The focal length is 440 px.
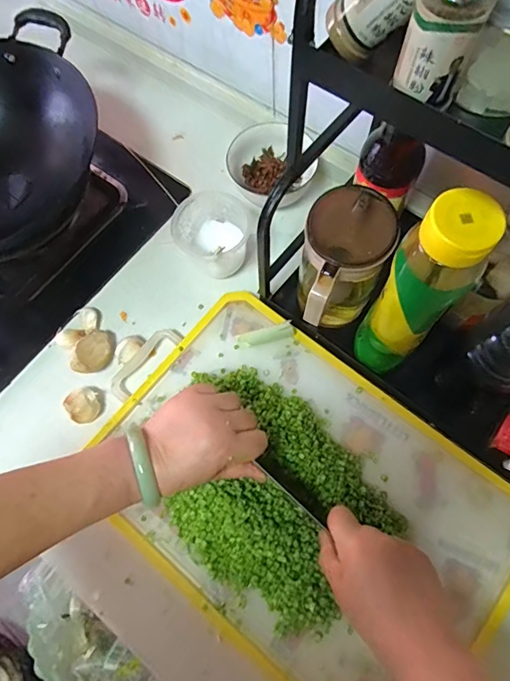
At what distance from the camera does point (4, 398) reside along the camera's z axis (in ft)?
1.773

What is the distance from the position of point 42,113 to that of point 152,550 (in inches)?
21.67

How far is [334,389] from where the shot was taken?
1.658 feet

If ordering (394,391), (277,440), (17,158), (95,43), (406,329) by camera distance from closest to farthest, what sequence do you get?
1. (406,329)
2. (277,440)
3. (394,391)
4. (17,158)
5. (95,43)

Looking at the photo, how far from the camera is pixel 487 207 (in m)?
0.311

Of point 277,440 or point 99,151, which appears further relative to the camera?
point 99,151

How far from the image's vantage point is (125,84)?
71.4 cm

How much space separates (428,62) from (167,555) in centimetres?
47.4

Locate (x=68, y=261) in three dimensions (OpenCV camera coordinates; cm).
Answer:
(-25.0, -10.5, 58.3)

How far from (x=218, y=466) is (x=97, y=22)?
72.8cm

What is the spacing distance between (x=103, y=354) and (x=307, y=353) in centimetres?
24.8

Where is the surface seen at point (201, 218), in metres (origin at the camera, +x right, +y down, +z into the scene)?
(-0.068, -0.155, 0.550)

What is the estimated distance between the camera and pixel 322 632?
0.422m

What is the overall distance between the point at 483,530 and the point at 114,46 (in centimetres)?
82.6

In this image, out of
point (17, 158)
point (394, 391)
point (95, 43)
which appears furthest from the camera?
point (95, 43)

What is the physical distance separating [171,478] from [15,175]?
480mm

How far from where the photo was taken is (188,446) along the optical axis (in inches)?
14.92

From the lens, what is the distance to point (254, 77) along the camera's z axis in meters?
0.567

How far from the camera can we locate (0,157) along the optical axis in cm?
59.8

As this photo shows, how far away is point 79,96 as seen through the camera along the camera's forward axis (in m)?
0.529

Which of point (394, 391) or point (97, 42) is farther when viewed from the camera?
point (97, 42)

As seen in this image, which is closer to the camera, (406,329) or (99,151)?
(406,329)

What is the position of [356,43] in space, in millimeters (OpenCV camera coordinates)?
(62, -182, 267)
